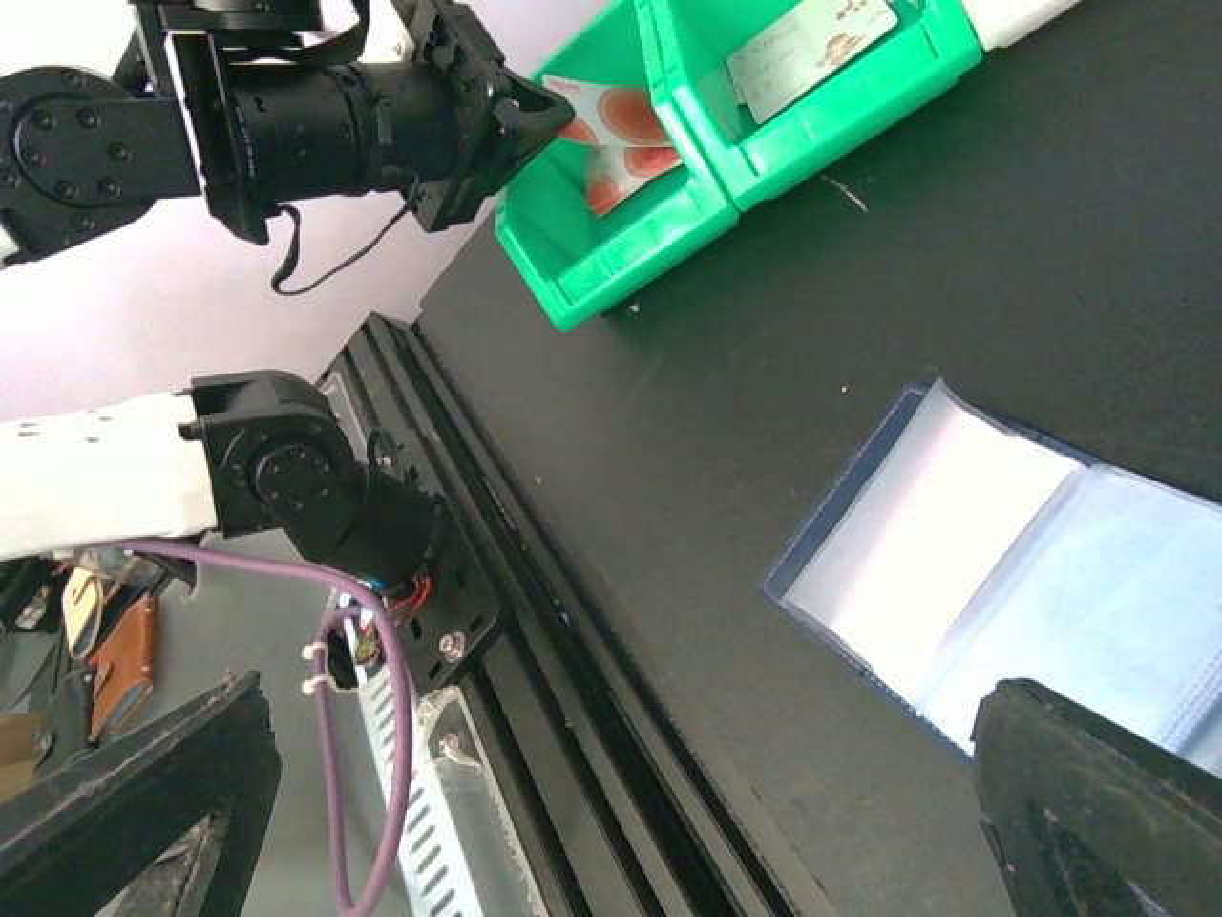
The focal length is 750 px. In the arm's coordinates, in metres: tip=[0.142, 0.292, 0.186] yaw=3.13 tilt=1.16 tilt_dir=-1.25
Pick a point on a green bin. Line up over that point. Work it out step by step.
Green bin: at (575, 285)
Where the gripper would land: (1006, 853)
Gap right in the image ≈ -0.134 m
Gap up in the image ≈ 0.284 m
Image right, in the arm's axes = (cos(yaw), sin(yaw)) = (cos(3.13), sin(3.13)) = (-1.000, 0.012)
Image up, in the arm's axes = (-sin(yaw), cos(yaw)) = (-0.012, -1.000)
Move = gap right × image right + gap up × image up = -0.134 × (-1.000, 0.012) + 0.284 × (-0.012, -1.000) = (0.131, -0.286) m
Target = tip + move = (0.142, 0.292) + (0.131, -0.286) = (0.273, 0.006) m
Distance to move = √(0.131² + (-0.286)²) = 0.315 m
Lined up before moving (within 0.02 m)? 0.315 ≥ 0.02, so no
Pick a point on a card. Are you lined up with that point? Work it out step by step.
Card: at (816, 37)
Where the gripper would land: (1006, 853)
Gap right in the image ≈ 0.017 m, ignoring height (the point only appears left of the landing spot because of the viewpoint)
Gap up in the image ≈ 0.413 m
Image right, in the arm's axes = (cos(yaw), sin(yaw)) = (cos(3.13), sin(3.13)) = (-1.000, 0.012)
Image up, in the arm's axes = (-sin(yaw), cos(yaw)) = (-0.012, -1.000)
Move = gap right × image right + gap up × image up = 0.017 × (-1.000, 0.012) + 0.413 × (-0.012, -1.000) = (-0.022, -0.413) m
Target = tip + move = (0.142, 0.292) + (-0.022, -0.413) = (0.120, -0.121) m
Distance to move = √((-0.022)² + (-0.413)²) = 0.414 m
Lined up (within 0.02 m)? 0.414 ≥ 0.02, so no
